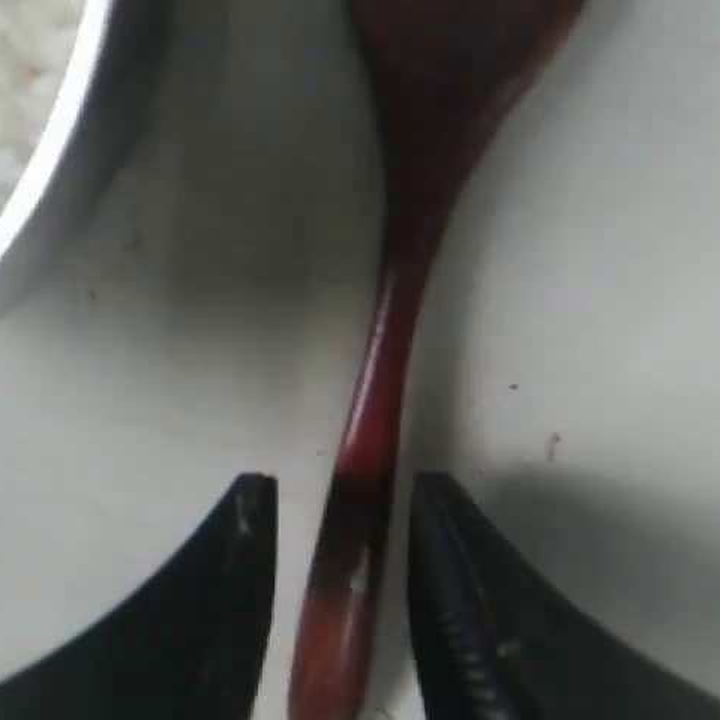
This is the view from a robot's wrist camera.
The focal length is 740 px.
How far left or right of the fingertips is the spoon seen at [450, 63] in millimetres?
Centering the tool tip on the spoon seen at [450, 63] calls for a sideways translation of 17mm to the right.

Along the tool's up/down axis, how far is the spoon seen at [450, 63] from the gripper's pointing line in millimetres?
In the tool frame, the up-or-down offset from the tool line to the spoon seen at [450, 63] is 70mm up.

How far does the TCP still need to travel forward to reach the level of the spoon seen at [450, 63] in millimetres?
The approach depth from the fingertips to the spoon seen at [450, 63] is about 24mm.

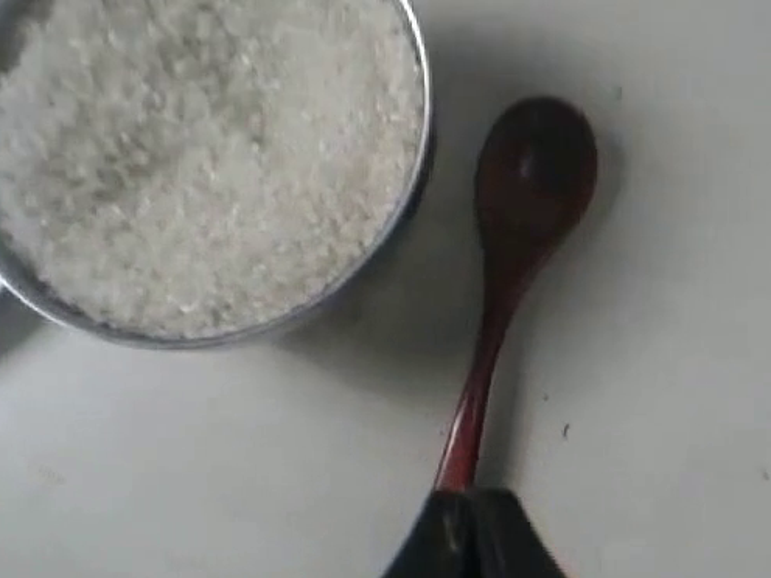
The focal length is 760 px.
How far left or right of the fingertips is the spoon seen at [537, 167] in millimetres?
Centering the tool tip on the spoon seen at [537, 167] calls for a sideways translation of 21mm to the right.

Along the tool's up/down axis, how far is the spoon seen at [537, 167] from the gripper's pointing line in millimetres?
In the tool frame, the up-or-down offset from the tool line to the spoon seen at [537, 167] is 38mm up.

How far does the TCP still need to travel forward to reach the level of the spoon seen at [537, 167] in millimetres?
The approach depth from the fingertips to the spoon seen at [537, 167] is about 150mm.

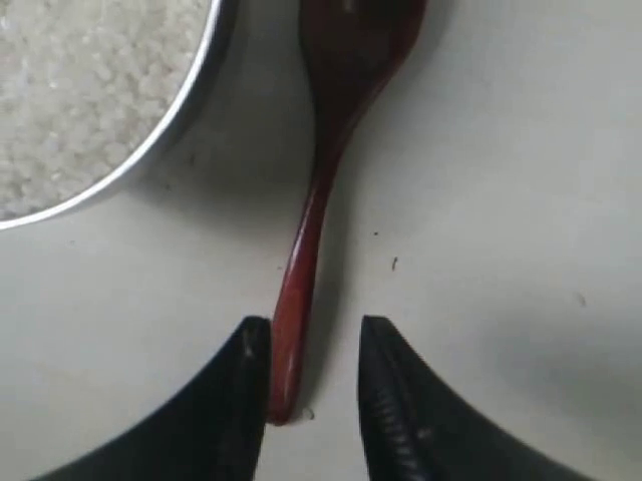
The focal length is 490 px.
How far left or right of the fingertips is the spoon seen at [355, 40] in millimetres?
Centering the tool tip on the spoon seen at [355, 40] calls for a sideways translation of 13mm to the right.

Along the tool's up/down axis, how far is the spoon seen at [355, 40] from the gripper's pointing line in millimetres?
In the tool frame, the up-or-down offset from the tool line to the spoon seen at [355, 40] is 70mm up.

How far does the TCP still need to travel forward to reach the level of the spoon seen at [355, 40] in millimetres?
The approach depth from the fingertips to the spoon seen at [355, 40] is about 64mm.

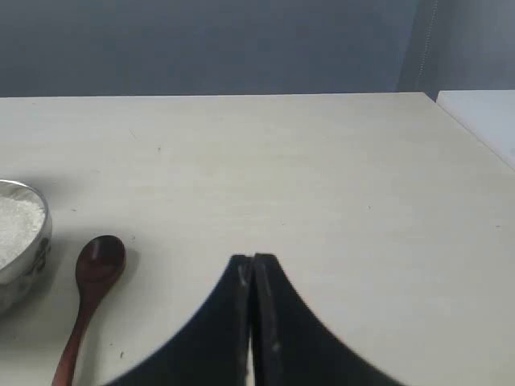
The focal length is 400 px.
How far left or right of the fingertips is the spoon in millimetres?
Centering the tool tip on the spoon calls for a sideways translation of 127mm to the left.

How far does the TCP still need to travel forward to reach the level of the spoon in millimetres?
The approach depth from the fingertips to the spoon is about 188mm.

